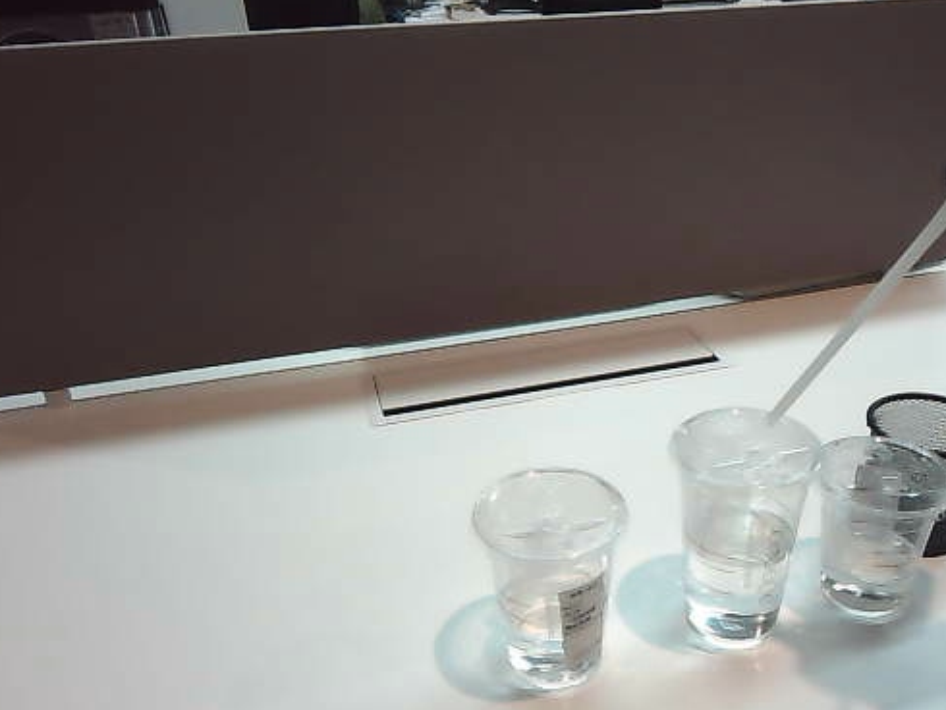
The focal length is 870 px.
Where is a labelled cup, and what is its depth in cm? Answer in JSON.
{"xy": [551, 523], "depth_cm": 53.0}
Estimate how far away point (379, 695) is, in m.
0.576
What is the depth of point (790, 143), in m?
1.015
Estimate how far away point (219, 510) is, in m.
0.758
